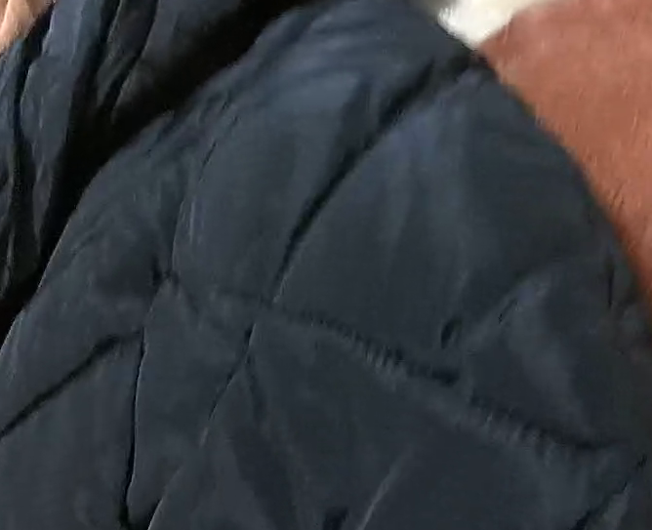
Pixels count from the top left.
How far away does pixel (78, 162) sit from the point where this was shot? 27.4 cm.
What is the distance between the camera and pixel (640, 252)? 11.8 cm.
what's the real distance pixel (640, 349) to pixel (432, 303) 4.1 cm.
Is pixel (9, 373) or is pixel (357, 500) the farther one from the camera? Pixel (9, 373).
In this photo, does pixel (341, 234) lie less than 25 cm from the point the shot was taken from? Yes.
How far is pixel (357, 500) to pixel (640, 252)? 8.0 cm.
